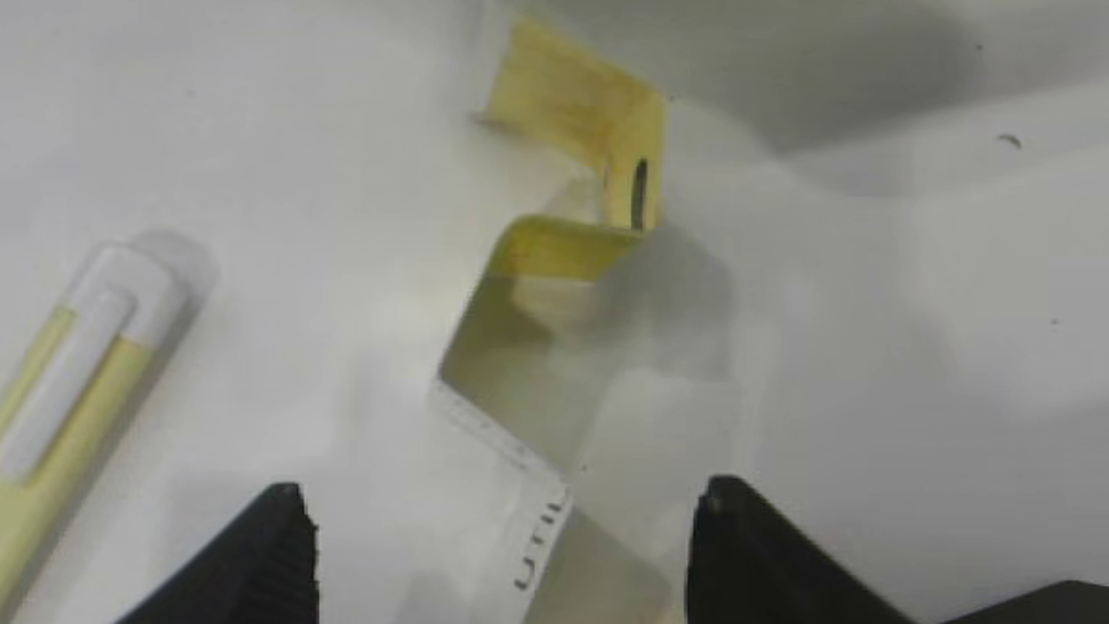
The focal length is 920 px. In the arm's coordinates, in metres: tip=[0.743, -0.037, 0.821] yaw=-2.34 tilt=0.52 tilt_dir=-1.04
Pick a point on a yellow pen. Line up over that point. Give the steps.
Yellow pen: at (6, 494)
Going straight down, the gripper lands at: (464, 479)
Offset right in the picture ≈ -0.067 m
Offset up in the picture ≈ 0.000 m
Picture right, in the arm's axes = (cos(yaw), sin(yaw)) = (cos(-2.34), sin(-2.34)) = (-0.696, -0.718)
Picture up, in the arm's axes = (-sin(yaw), cos(yaw)) = (0.718, -0.696)
Move = offset right · picture right + offset up · picture up = -0.067 · (-0.696, -0.718) + 0.000 · (0.718, -0.696) = (0.047, 0.048) m
Target = tip + move = (0.743, -0.037) + (0.047, 0.048) = (0.790, 0.011) m
Length of the move = √(0.047² + 0.048²) = 0.067 m
Lined up before the move (within 0.02 m)? 0.067 ≥ 0.02, so no
